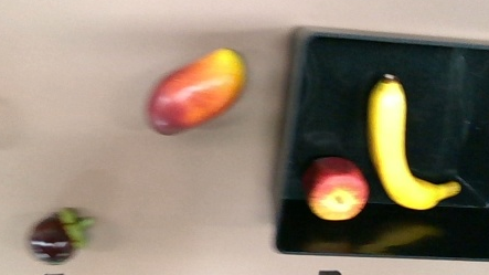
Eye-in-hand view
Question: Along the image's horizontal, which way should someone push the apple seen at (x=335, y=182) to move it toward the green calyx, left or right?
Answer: left

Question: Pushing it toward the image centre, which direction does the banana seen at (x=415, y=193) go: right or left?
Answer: left

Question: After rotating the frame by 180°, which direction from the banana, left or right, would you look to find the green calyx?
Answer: right

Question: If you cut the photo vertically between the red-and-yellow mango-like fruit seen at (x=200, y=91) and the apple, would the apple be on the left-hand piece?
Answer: no

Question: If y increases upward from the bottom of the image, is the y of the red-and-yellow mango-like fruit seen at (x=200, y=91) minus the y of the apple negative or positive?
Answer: positive

